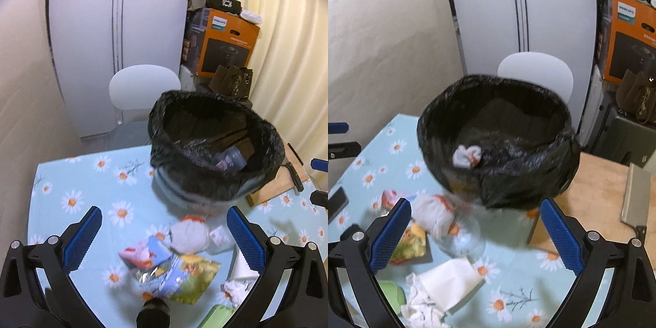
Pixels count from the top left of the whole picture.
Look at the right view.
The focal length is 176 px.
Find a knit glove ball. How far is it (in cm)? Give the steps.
Position in the image: (467, 156)
Endpoints: (452, 156), (480, 157)
Size in pixels = sqrt((480 - 452)^2 + (157 - 156)^2) = 28 px
Physical size ≈ 6.1 cm
Distance = focal length * physical size / size in pixels = 176 * 6.1 / 28 = 38.3 cm
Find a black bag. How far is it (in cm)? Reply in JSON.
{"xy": [502, 190], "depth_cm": 18.4}
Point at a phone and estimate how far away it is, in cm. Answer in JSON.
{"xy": [332, 209], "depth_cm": 37.5}
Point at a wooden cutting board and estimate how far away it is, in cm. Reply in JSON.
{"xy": [602, 190], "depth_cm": 30.0}
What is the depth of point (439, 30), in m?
0.755
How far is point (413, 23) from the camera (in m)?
0.604
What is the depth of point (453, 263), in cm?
23.9
